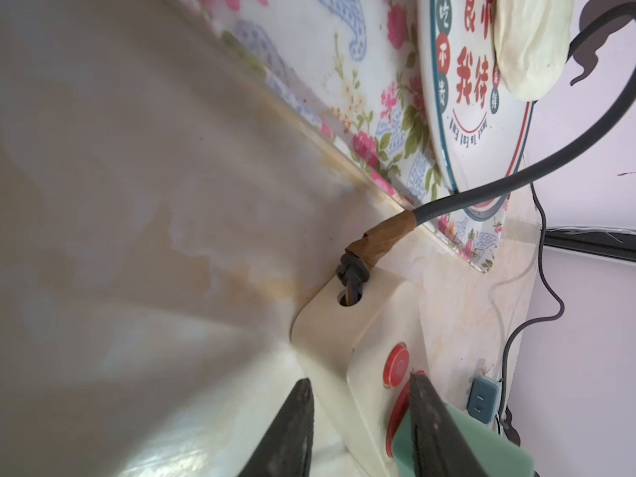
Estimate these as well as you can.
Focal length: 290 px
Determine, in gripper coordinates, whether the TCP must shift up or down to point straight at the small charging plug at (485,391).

down

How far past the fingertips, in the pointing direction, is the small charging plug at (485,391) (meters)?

approx. 0.165 meters

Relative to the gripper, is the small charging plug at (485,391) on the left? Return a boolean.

false

